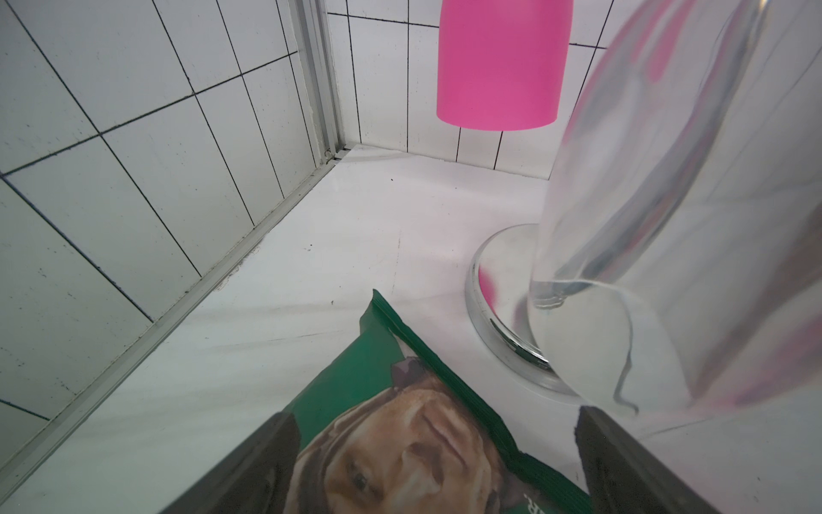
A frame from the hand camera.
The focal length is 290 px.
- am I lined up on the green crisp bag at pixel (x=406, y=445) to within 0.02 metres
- No.
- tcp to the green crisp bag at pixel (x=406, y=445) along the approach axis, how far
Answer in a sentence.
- The remaining forward travel before the fingers are even with the green crisp bag at pixel (x=406, y=445) is 0.011 metres.
